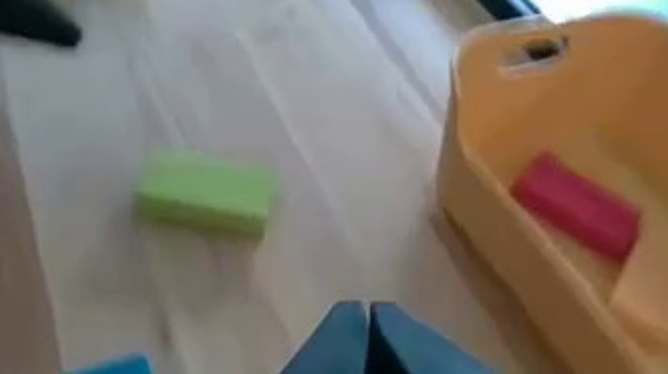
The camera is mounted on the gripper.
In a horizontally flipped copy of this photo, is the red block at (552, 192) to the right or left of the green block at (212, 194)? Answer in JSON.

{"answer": "left"}

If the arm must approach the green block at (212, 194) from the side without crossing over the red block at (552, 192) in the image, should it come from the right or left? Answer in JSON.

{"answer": "left"}

